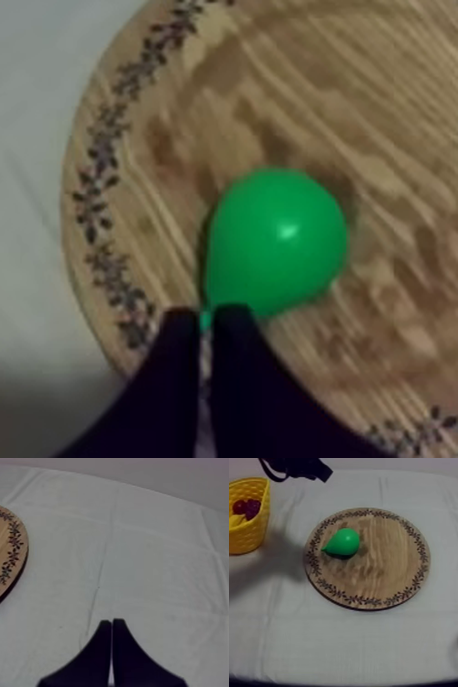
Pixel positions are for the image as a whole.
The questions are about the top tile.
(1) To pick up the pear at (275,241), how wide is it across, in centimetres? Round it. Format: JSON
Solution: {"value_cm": 7}
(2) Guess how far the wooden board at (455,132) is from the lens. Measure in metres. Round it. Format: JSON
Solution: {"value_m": 0.41}
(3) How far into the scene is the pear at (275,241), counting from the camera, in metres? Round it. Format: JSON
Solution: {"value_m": 0.35}
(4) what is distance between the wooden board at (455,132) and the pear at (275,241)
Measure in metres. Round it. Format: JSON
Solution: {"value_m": 0.14}
